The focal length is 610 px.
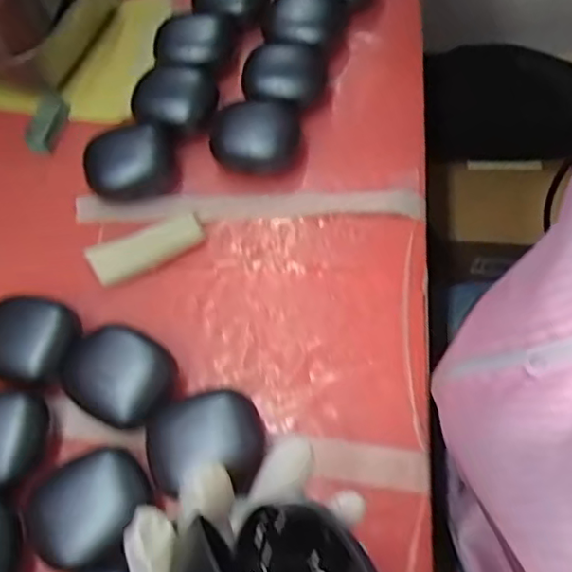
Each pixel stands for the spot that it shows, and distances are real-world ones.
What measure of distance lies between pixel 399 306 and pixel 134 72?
0.252 meters

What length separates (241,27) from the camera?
0.426 meters

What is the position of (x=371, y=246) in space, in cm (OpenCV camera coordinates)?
(5.1, -2.3, 36.1)

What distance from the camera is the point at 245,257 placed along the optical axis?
365 millimetres

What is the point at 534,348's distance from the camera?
219mm

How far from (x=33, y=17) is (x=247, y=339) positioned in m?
0.271

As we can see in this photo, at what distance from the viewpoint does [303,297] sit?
0.350 m

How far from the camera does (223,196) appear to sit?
0.386 m

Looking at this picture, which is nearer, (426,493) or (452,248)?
(426,493)

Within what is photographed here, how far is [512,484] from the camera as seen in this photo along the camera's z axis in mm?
200

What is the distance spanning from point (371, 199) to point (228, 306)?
0.365 ft

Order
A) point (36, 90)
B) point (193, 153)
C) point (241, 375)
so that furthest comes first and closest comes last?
point (36, 90)
point (193, 153)
point (241, 375)

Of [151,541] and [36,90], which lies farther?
[36,90]

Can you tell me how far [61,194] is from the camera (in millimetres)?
413

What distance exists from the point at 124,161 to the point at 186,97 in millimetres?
65

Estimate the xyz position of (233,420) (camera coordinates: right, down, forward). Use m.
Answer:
(-0.026, 0.067, 0.302)

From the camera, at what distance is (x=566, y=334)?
21.2 cm

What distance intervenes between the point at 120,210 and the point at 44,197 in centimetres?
7.0

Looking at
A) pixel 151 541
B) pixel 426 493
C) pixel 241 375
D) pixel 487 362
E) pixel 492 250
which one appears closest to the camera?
pixel 151 541

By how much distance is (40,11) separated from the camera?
16.37 inches

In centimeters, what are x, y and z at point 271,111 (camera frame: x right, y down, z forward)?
(-0.9, -11.2, 38.8)

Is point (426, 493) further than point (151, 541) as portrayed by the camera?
Yes

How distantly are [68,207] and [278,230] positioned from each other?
0.151 meters
